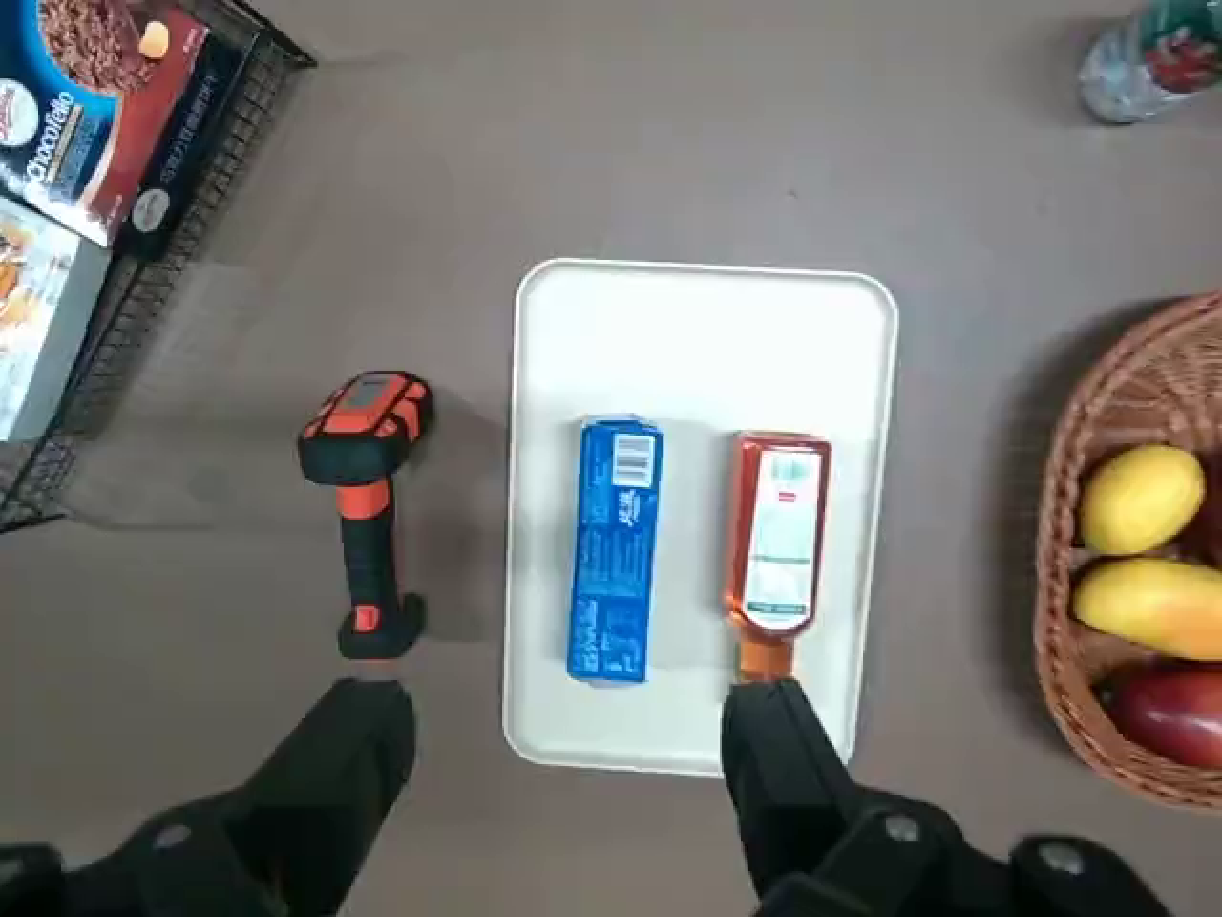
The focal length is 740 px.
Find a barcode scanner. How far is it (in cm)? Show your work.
Position in the image: (375, 419)
Edges: (365, 373), (365, 658)
Span in pixels = 658 − 373 = 285 px
Actual span ≈ 19.3 cm
Depth = focal length × actual span / span in pixels = 740 × 19.3 / 285 = 50.1 cm
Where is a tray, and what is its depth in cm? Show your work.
Position in the image: (711, 352)
Edges: (682, 772), (709, 266)
Span in pixels = √((709 − 682)² + (772 − 266)²) = 507 px
Actual span ≈ 37.9 cm
Depth = focal length × actual span / span in pixels = 740 × 37.9 / 507 = 55.3 cm
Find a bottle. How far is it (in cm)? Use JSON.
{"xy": [1156, 58], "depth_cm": 42.9}
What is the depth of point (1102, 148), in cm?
48.9
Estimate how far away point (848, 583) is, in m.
0.539
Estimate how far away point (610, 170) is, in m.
0.509
